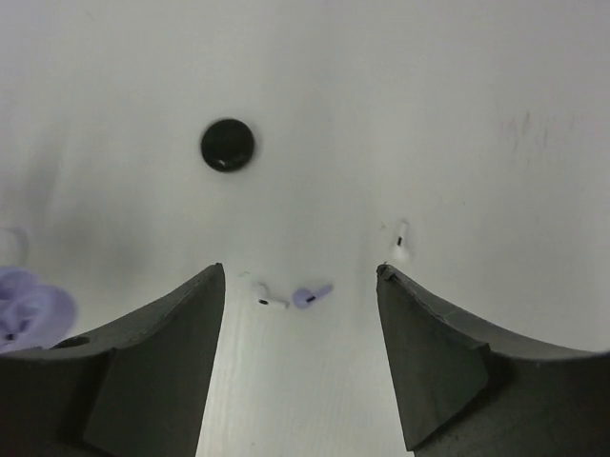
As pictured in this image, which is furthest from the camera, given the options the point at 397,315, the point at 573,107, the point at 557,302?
the point at 573,107

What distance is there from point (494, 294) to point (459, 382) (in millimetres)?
257

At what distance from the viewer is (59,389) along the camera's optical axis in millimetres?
50

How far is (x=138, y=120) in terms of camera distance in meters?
0.354

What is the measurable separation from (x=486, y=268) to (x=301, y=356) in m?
0.167

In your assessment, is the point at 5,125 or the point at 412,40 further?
the point at 5,125

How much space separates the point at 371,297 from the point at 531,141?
191 millimetres

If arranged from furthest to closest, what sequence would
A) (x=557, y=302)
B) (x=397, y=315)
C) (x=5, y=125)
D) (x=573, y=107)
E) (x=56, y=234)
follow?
(x=5, y=125) → (x=56, y=234) → (x=573, y=107) → (x=557, y=302) → (x=397, y=315)

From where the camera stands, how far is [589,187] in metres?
0.304

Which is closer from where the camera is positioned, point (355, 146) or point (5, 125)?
point (355, 146)

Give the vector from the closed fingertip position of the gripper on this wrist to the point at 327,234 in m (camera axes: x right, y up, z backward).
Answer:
(0.021, 0.013, -0.169)

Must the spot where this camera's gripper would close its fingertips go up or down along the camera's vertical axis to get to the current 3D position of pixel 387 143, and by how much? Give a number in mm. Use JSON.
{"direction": "up", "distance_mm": 93}

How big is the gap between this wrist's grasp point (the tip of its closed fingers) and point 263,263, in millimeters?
174

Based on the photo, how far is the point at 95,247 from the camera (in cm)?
33.7

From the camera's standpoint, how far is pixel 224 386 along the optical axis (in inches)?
12.06

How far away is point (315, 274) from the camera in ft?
1.030

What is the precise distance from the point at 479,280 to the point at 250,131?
0.229 metres

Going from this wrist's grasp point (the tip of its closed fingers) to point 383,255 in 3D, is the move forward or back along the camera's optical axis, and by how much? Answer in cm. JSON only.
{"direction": "forward", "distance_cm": 16.2}

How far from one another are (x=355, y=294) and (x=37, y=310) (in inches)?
8.49

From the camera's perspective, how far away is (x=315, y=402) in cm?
29.7

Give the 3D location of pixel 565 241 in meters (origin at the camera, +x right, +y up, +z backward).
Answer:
(0.211, -0.009, -0.298)

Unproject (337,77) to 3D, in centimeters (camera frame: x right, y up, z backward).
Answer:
(3.0, 14.0, -34.1)

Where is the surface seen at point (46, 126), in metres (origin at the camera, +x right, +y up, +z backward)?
(-0.255, 0.102, -0.363)

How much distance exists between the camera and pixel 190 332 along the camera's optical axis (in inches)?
4.07

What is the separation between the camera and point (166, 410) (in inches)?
3.38

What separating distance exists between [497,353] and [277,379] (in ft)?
0.873

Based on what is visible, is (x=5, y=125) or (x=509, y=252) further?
(x=5, y=125)
